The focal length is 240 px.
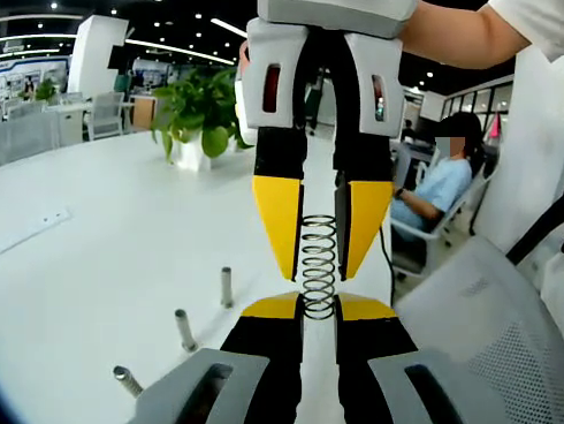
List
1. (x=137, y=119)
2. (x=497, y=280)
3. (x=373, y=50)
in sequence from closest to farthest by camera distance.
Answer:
(x=373, y=50) < (x=497, y=280) < (x=137, y=119)

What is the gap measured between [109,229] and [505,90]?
4942 millimetres

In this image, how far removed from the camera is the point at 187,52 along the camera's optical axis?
17.015 feet

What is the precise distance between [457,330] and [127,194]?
24.99 inches

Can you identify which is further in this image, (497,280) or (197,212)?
(197,212)

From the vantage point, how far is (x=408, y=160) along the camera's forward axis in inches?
94.91

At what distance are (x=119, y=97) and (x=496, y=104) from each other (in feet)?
19.379

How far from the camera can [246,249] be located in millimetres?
398

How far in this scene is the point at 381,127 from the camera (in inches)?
3.86

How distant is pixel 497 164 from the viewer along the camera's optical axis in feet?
6.011

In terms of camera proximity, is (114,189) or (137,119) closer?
(114,189)

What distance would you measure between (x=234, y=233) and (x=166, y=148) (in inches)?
15.75

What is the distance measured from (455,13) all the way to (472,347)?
0.347 meters

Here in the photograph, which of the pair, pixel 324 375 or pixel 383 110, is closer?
pixel 383 110

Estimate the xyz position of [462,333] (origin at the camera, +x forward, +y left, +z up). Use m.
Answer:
(0.183, -0.184, -0.138)

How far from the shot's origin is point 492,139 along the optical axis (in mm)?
1813

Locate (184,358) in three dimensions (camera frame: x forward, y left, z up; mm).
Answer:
(202, 104, -151)

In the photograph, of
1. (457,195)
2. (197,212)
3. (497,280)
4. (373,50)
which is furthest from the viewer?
(457,195)

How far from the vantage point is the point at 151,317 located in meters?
0.237

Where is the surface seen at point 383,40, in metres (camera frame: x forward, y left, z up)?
(0.094, -0.050, 0.087)

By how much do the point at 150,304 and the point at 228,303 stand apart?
101mm

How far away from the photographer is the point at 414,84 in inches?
192.21

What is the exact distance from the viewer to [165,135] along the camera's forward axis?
0.635 m
